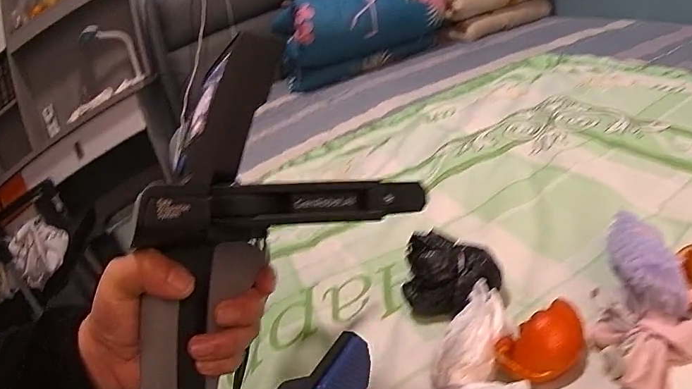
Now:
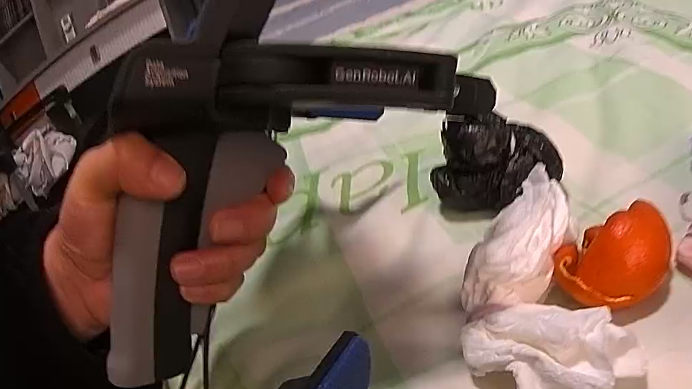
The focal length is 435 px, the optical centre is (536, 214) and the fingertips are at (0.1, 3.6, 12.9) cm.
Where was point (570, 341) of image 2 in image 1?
out of view
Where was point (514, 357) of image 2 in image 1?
out of view
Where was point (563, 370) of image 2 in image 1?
out of view
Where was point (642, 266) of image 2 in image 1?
[560, 348]
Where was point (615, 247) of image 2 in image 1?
[537, 336]
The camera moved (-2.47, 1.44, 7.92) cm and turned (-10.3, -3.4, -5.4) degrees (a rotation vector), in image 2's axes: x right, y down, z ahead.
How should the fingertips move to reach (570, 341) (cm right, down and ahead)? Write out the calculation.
In image 1: out of view, so can't triangulate
Depth: about 14.5 cm
Right of the camera: about 1.2 cm
Down from the camera: about 4.4 cm
From the fingertips = (right, down, depth) - fingertips = (1.2, 4.4, 14.5) - (0.1, 3.6, 12.9) = (1.1, 0.8, 1.6) cm
Between the fingers? maybe
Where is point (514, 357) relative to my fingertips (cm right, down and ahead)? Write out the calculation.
In image 1: out of view, so can't triangulate
Depth: about 15.4 cm
Right of the camera: about -0.8 cm
Down from the camera: about 5.3 cm
From the fingertips = (right, down, depth) - fingertips = (-0.8, 5.3, 15.4) - (0.1, 3.6, 12.9) = (-0.9, 1.7, 2.5) cm
Between the fingers? no
